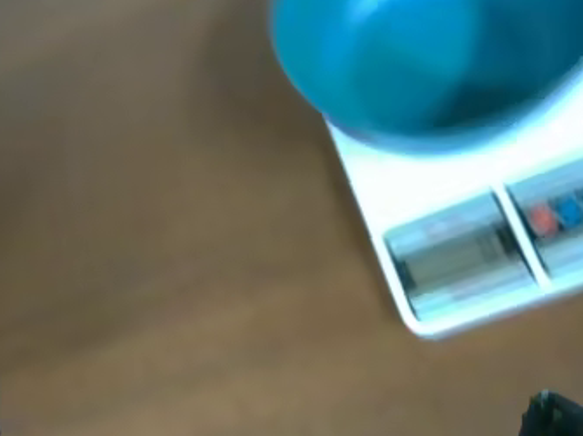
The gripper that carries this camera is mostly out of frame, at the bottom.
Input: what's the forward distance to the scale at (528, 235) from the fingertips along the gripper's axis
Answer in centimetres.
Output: 20.4 cm
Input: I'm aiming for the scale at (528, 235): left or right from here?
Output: right
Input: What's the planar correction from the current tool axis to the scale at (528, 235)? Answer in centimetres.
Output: right 14.4 cm, down 7.3 cm
